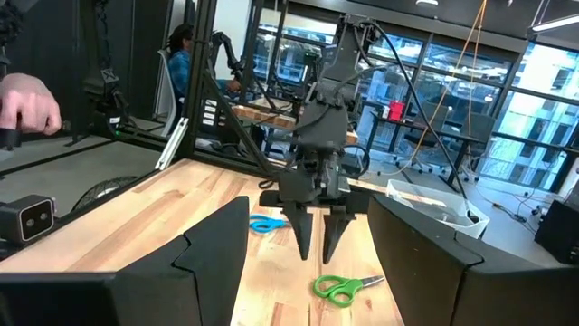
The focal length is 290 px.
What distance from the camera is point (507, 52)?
146.33 inches

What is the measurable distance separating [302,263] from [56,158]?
110.01 inches

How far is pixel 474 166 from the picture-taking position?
4.087m

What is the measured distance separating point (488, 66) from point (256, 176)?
165.72 inches

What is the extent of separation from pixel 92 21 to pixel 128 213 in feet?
1.662

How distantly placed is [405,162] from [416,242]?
417.4cm

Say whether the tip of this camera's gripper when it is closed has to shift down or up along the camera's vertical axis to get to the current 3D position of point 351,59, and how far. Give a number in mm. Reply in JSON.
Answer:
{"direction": "up", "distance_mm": 182}

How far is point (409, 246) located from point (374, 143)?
404.4 centimetres

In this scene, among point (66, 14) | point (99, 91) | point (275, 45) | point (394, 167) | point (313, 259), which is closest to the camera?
point (313, 259)

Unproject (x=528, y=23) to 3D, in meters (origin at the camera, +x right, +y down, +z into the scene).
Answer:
(2.956, -1.689, 3.601)

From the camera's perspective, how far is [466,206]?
69.9 centimetres

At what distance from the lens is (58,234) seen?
400mm

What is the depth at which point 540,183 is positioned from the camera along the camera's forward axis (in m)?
4.102

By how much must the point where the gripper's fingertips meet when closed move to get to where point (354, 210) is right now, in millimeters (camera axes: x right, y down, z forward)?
(75, 47, 279)

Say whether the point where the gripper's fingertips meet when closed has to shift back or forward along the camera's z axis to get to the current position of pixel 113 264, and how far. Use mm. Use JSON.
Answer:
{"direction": "forward", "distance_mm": 262}

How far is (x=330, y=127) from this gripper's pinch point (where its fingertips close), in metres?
0.264

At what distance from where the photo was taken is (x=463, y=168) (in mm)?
4055

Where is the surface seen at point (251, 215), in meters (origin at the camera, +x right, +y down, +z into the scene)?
(-0.070, 0.106, 0.566)

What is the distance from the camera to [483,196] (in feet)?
12.938

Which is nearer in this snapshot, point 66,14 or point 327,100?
point 327,100

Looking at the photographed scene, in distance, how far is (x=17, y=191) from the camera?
1.873 m

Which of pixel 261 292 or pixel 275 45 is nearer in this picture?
pixel 261 292

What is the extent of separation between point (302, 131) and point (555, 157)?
514.1 cm

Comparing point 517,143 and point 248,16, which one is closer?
point 248,16

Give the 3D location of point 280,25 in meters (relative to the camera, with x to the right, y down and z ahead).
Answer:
(-0.097, -1.694, 3.709)

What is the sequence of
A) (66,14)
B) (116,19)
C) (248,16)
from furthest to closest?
(248,16) > (116,19) > (66,14)

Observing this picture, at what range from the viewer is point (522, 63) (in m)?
3.752
